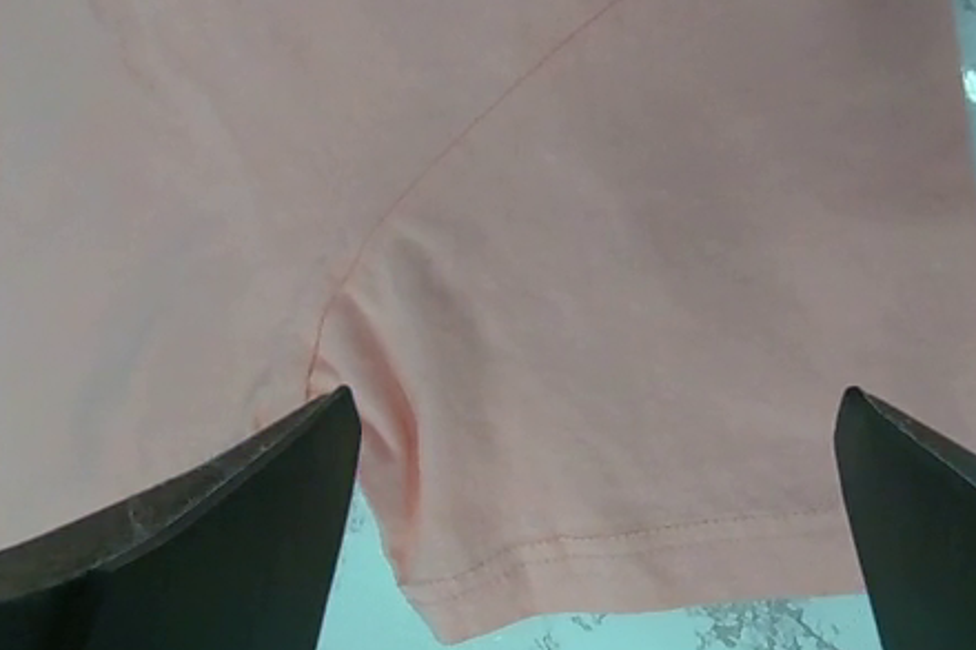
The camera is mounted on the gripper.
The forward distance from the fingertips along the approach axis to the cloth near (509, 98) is 4.0 inches.
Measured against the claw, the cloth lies left.
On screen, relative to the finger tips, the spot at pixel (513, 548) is lower.
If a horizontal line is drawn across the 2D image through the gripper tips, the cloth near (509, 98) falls above it.
